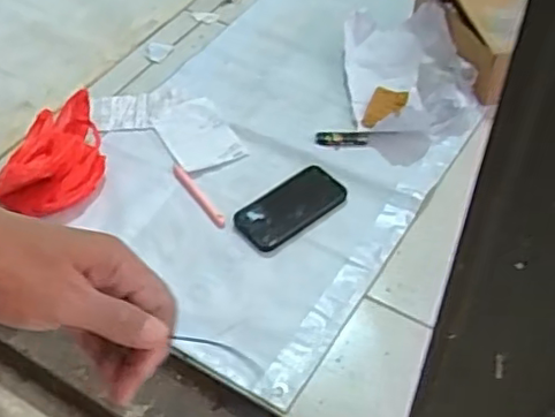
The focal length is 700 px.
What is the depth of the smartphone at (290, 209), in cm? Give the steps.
Edge pixels: (245, 239), (334, 178)
Real span across the view ≈ 15.2 cm
Span in the image = √((334 − 245)² + (239 − 178)²) = 108 px
Depth = focal length × real span ÷ span in the image = 700 × 15.2 ÷ 108 = 98.5 cm
